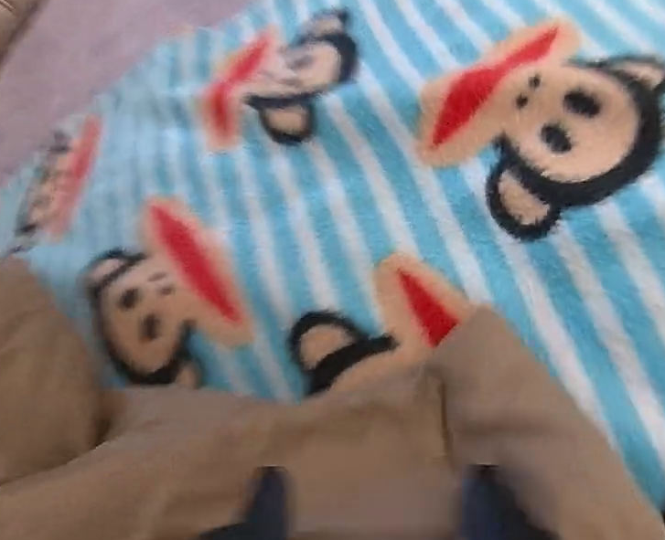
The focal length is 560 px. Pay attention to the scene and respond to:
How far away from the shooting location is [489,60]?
0.579ft

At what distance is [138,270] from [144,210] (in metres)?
0.028

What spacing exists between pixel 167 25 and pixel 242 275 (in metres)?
0.182

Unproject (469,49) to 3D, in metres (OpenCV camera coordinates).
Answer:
(0.046, -0.078, 0.183)

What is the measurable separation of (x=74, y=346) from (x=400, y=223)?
0.120 metres

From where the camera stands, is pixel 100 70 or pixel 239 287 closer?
pixel 239 287

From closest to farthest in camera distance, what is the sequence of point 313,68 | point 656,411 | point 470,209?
point 656,411 → point 470,209 → point 313,68

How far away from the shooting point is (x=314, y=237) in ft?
0.603

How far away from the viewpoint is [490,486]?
103 mm

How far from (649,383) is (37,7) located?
0.532 meters

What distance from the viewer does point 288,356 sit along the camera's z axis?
0.566 feet

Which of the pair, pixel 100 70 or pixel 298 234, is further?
pixel 100 70

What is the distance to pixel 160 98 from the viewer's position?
255mm

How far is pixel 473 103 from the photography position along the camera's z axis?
6.80 inches

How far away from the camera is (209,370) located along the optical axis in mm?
184

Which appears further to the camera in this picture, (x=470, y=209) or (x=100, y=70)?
(x=100, y=70)

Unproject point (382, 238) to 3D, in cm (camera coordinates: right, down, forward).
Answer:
(1.5, -1.0, 17.2)

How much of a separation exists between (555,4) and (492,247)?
9.7 cm

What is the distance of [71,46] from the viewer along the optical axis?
343mm

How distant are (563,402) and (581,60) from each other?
109 mm

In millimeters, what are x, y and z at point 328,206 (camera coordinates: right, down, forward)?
(-1, -21, 185)

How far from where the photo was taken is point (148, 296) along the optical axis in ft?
0.684

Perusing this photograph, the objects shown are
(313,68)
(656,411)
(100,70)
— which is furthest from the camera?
(100,70)
